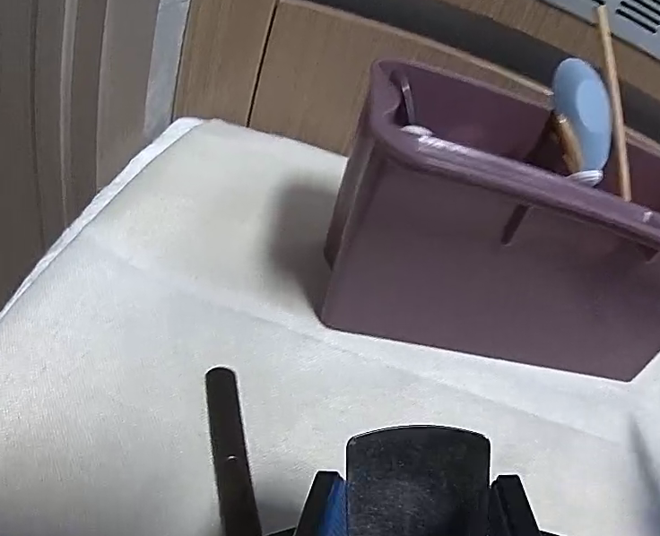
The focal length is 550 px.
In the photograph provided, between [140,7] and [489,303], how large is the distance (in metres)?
0.233

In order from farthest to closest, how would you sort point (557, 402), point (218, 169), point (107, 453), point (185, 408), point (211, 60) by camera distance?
point (211, 60), point (218, 169), point (557, 402), point (185, 408), point (107, 453)

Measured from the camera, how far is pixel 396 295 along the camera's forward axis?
0.231 metres

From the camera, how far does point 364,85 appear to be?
34.9 centimetres

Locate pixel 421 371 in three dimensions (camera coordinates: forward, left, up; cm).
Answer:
(24.0, -4.0, -4.6)

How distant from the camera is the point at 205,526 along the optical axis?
0.164 m

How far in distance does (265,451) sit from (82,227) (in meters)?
0.142

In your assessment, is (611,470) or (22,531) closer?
(22,531)

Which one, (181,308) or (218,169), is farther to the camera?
(218,169)

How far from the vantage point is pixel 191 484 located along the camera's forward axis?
6.88 inches

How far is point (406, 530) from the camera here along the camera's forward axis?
10.4 centimetres

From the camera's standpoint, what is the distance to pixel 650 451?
0.233 meters

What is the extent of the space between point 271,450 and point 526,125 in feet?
0.620

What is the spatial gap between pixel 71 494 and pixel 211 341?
0.087m

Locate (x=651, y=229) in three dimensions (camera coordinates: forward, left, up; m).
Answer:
(0.186, -0.122, 0.018)

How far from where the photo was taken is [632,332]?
240 millimetres

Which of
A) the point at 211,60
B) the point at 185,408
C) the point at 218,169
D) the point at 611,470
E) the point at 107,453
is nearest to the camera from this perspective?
the point at 107,453

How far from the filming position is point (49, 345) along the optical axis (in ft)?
0.647

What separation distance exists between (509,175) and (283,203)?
155 mm

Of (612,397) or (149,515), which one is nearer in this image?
(149,515)

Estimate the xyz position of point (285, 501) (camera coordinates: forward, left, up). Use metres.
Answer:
(0.178, 0.017, -0.080)

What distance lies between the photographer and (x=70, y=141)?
277 millimetres

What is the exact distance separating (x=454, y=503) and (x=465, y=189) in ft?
0.386
